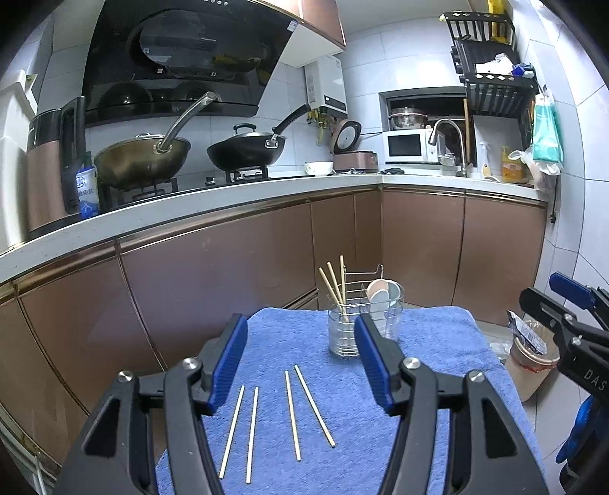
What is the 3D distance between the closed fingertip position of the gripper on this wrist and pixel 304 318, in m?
0.460

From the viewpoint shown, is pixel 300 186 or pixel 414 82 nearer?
pixel 300 186

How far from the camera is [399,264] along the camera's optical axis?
3.925 ft

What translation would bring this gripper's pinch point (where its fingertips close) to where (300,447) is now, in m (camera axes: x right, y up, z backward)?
(-0.001, -0.237, -0.119)

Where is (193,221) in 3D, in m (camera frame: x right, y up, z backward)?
(-0.224, 0.073, -0.445)

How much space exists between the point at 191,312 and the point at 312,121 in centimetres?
148.6

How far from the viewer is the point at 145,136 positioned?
43.2cm

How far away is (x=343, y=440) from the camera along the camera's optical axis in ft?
0.840

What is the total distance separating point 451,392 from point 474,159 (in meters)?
1.650

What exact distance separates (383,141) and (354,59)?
31.15 inches

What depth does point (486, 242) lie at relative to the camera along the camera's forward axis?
83.5 cm

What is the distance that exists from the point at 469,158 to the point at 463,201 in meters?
0.537

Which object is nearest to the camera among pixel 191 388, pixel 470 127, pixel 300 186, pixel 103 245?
pixel 191 388

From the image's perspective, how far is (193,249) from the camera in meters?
0.457

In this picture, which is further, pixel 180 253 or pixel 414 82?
pixel 414 82

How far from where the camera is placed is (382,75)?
131.3 cm

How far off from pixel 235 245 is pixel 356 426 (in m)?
0.454

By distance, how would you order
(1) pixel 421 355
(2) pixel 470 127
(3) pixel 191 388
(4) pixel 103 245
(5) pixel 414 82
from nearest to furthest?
(3) pixel 191 388 → (4) pixel 103 245 → (1) pixel 421 355 → (2) pixel 470 127 → (5) pixel 414 82

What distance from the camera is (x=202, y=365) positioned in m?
0.077

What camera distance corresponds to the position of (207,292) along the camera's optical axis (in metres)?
0.498

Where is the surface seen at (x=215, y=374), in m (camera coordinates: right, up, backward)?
(-0.032, -0.044, -0.074)

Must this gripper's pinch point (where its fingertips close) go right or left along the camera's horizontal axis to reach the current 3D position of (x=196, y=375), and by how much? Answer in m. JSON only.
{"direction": "left", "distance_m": 0.039}

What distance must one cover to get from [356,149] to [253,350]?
167.4 cm

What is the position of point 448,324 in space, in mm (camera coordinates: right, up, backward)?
(350, -163, -461)

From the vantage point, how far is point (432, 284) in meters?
1.090

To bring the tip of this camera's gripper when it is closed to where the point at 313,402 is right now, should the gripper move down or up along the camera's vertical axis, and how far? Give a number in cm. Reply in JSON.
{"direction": "down", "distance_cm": 20.4}

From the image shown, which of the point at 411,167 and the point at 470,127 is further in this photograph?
the point at 411,167
